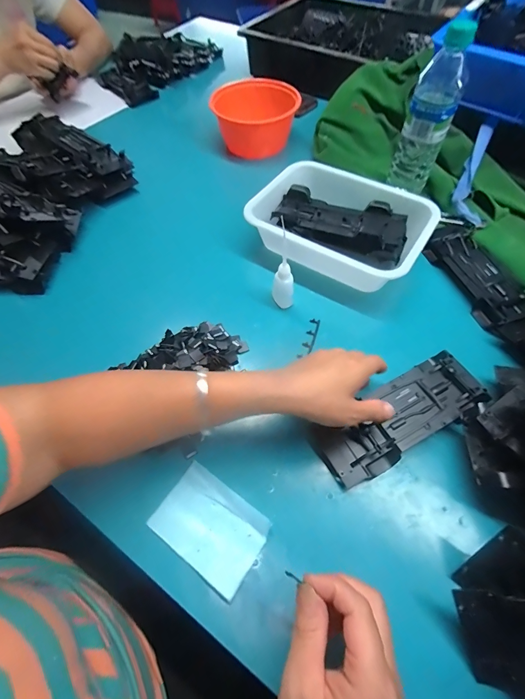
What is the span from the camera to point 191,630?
0.444 metres

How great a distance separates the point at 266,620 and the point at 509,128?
2.758 ft

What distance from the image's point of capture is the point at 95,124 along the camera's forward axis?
72.2cm

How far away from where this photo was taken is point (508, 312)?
1.355 feet

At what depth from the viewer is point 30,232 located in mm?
453

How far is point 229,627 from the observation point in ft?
0.883

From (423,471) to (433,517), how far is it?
4.3 cm

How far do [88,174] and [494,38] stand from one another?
2.340 ft

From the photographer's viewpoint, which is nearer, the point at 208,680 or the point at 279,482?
the point at 279,482

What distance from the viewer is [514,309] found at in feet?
1.356

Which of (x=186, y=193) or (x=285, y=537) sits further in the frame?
(x=186, y=193)

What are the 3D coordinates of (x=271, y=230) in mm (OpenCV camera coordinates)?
(13, -167, 453)

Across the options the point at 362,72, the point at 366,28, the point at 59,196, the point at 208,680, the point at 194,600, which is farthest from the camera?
the point at 366,28

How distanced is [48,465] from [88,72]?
3.433 ft

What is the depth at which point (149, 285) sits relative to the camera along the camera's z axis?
0.720 metres

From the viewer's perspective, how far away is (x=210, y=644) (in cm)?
43.2

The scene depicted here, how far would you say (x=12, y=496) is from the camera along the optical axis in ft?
0.759

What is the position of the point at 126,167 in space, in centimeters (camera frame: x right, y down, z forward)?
(-24.4, -32.8, 58.0)

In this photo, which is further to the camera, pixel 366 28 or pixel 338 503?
pixel 366 28

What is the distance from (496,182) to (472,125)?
101 mm

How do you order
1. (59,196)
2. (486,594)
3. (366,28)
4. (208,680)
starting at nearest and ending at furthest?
(486,594) → (208,680) → (59,196) → (366,28)

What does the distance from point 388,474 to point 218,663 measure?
34.5cm

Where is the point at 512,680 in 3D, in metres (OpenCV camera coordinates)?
(0.183, 0.243, 0.236)
